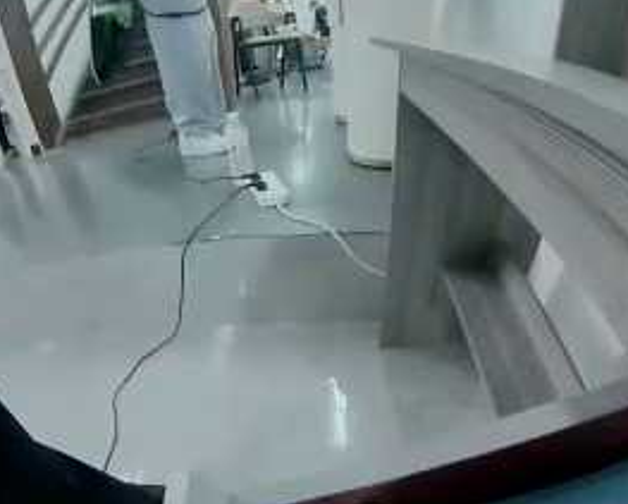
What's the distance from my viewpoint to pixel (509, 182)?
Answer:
Approximately 9.3 inches.
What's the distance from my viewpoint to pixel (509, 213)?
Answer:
Approximately 28.7 inches.
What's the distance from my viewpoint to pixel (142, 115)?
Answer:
Approximately 99.5 inches.
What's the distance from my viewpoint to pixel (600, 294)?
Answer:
Approximately 5.5 inches.
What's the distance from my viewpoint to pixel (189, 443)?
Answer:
Approximately 29.4 inches.
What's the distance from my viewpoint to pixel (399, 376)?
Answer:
Approximately 34.2 inches.
